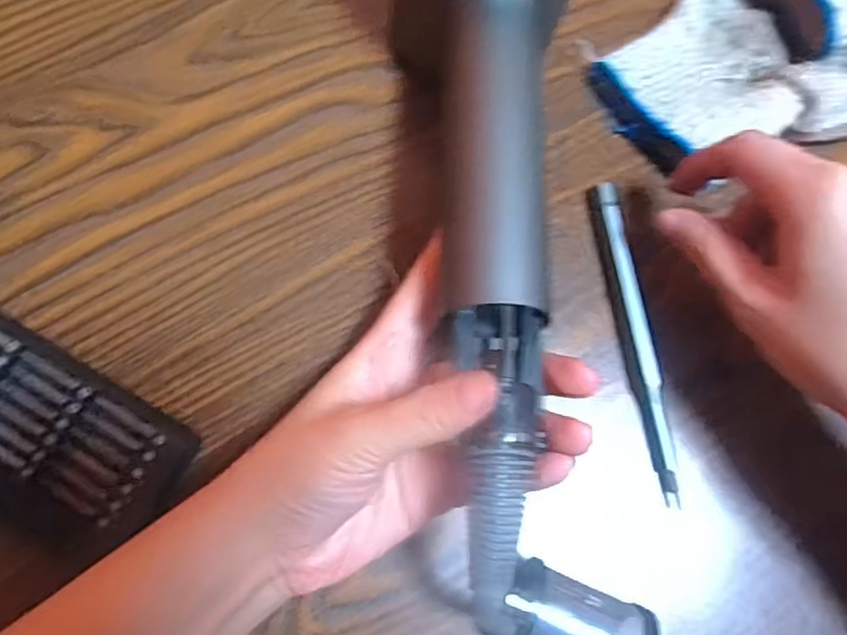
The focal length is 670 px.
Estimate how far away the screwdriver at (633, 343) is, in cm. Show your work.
Edges: (600, 185), (674, 508)
True span across the line of sight ~ 13.9 cm
Span in the image = sqrt((674 - 600)**2 + (508 - 185)**2) = 331 px
Distance from the camera = focal length * true span / span in the image = 670 * 13.9 / 331 = 28.1 cm
